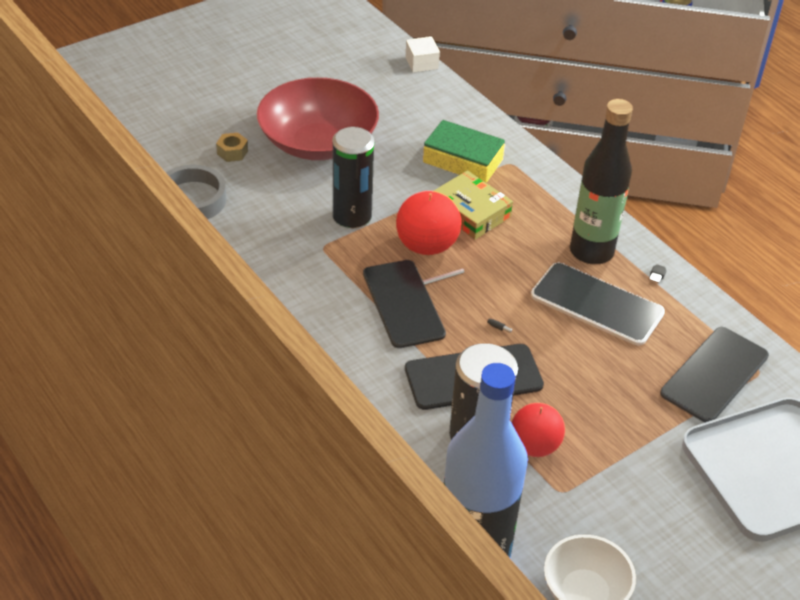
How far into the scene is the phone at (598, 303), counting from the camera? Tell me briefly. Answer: 1.61 m.
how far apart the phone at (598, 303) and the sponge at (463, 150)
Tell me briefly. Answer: That's roughly 0.31 m.
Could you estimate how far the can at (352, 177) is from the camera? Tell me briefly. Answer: Depth: 1.64 m.
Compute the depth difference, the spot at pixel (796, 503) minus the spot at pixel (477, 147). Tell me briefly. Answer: Looks like -0.37 m.
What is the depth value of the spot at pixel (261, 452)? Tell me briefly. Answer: Roughly 1.03 m from the viewpoint.
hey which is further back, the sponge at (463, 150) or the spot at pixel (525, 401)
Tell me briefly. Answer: The sponge at (463, 150) is farther.
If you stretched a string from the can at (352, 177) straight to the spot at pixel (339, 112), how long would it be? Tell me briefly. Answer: Straight line: 0.26 m.
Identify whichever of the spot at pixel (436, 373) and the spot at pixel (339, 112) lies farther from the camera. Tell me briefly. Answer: I'd go with the spot at pixel (339, 112).
